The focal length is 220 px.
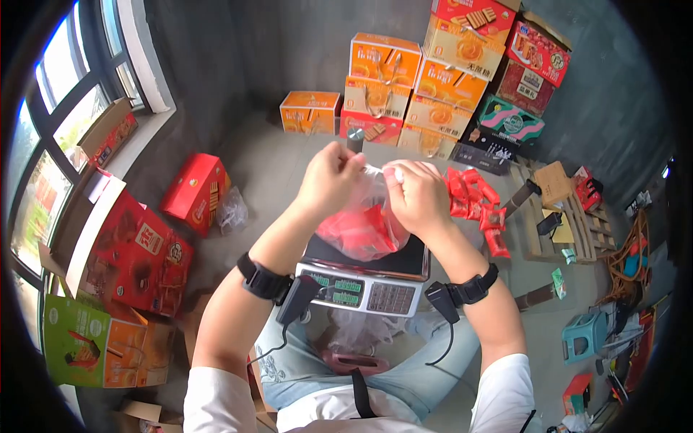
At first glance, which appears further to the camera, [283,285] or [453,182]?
[453,182]

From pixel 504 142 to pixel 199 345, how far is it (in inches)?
71.33

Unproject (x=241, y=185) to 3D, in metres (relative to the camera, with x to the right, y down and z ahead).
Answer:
(-0.672, -0.165, 1.319)

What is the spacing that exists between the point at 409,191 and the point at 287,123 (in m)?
1.464

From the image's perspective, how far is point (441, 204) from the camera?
0.920ft

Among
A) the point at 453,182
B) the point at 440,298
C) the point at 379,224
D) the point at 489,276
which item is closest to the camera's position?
the point at 489,276

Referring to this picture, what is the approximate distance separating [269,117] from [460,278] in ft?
5.699

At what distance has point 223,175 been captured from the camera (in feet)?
3.937

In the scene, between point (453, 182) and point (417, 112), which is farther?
point (417, 112)

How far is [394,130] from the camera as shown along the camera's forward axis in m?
1.432

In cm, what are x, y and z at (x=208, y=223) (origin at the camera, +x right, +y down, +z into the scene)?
(-78.8, 7.3, 110.2)

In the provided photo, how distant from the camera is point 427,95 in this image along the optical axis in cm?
111.1

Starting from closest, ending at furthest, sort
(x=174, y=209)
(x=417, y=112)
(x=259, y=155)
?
(x=174, y=209), (x=417, y=112), (x=259, y=155)

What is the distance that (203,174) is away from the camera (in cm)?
101.2

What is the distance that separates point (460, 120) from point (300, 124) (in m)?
1.108

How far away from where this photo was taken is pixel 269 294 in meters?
0.234

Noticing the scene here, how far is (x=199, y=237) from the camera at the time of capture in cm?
104.0

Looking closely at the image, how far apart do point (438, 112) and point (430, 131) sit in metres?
0.159

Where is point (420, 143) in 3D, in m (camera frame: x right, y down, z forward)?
(0.523, -0.470, 1.441)

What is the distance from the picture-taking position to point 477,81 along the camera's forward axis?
3.004ft

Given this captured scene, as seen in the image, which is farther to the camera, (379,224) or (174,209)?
(174,209)

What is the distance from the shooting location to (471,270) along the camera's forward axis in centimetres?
25.8

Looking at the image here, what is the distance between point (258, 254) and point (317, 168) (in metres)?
0.129
